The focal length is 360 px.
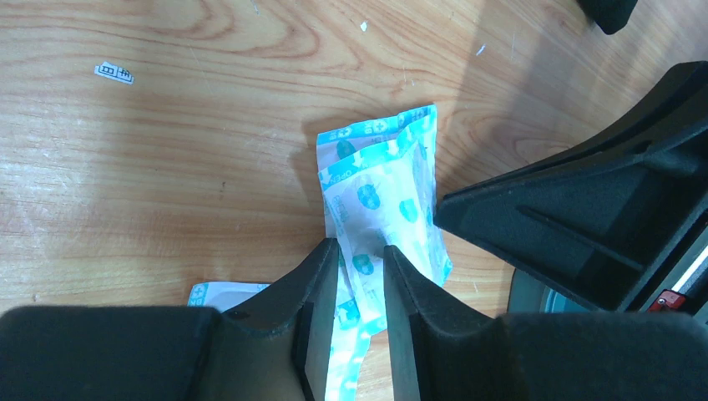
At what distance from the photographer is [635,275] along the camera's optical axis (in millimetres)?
132

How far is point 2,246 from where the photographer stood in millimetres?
96

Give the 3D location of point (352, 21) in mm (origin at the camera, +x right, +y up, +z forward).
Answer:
(-3, 66, 130)

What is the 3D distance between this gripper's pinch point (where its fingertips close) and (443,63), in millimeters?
89

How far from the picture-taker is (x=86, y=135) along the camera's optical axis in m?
0.10

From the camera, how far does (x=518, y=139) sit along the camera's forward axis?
19.9 centimetres

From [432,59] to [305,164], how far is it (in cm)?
7.2

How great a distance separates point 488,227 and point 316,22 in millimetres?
106

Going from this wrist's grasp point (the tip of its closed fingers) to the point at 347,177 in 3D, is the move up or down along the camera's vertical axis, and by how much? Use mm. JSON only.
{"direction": "up", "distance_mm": 29}

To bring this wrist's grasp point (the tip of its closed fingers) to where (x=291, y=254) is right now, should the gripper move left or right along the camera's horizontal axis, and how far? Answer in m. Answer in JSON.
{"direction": "left", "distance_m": 0.027}

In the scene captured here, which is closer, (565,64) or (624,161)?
(624,161)

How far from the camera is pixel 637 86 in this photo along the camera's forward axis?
25.3 cm

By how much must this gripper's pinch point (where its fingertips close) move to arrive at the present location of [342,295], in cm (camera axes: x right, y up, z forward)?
(-0.7, -2.0, 0.3)

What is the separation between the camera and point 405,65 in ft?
0.48

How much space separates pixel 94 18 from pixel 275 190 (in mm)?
70

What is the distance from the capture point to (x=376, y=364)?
188 mm

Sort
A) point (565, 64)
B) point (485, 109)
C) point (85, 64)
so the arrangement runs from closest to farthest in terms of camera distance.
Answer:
1. point (85, 64)
2. point (485, 109)
3. point (565, 64)

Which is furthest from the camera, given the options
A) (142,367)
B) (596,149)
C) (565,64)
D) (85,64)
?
(565,64)

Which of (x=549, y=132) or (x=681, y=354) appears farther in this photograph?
(x=549, y=132)

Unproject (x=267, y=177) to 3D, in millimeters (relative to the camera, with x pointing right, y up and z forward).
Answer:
(-33, 10, 129)

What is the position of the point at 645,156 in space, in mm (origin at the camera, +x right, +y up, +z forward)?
(97, 16, 121)

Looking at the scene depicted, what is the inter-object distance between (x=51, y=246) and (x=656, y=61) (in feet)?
1.18

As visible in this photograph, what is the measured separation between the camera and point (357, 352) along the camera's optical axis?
0.16 m

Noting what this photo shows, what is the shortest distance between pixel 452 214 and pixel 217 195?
0.10 meters

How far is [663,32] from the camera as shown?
25.1cm

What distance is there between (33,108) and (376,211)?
10.8 cm

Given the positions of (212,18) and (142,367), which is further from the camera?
(212,18)
